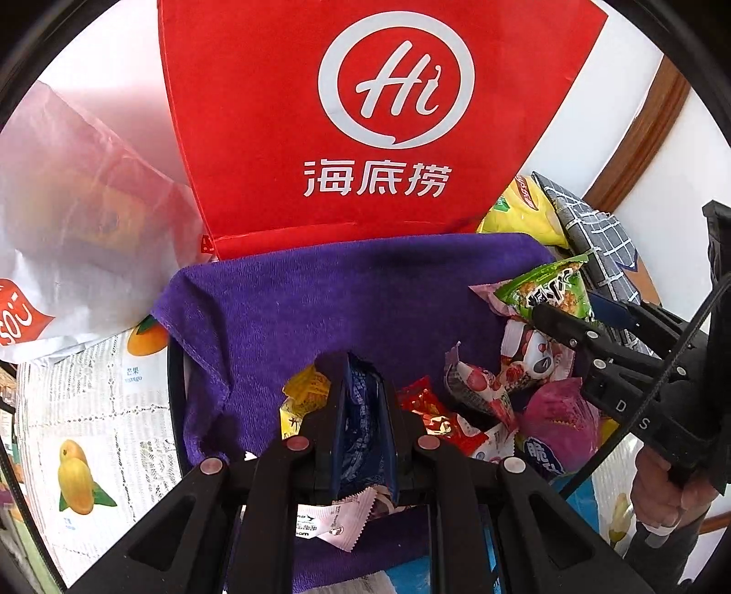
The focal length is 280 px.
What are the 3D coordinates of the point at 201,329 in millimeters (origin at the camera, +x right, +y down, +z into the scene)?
(-106, 8, 165)

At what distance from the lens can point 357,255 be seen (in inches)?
8.01

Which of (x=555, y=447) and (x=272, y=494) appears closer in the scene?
(x=272, y=494)

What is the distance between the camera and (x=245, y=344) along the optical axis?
184mm

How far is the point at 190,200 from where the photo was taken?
18.9 centimetres

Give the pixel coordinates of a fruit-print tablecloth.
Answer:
[92, 434]

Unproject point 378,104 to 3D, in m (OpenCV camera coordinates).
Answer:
(0.009, -0.108, 0.112)

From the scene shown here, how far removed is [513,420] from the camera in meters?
0.14

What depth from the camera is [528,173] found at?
0.34 metres

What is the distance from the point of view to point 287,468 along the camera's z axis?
2.54 inches

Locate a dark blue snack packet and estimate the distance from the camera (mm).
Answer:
(363, 430), 111 mm

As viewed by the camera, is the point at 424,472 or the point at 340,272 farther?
the point at 340,272

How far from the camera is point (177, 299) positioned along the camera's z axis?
15.5cm

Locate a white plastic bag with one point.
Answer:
[69, 220]

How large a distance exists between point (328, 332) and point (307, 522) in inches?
5.00

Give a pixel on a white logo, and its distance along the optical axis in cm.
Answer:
[357, 114], 11.6 cm

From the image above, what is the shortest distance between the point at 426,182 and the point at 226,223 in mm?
133

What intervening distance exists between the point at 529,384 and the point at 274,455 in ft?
0.59

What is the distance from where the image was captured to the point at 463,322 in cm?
22.3

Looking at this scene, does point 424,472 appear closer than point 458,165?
Yes

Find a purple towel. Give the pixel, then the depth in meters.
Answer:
(320, 297), 0.209 meters
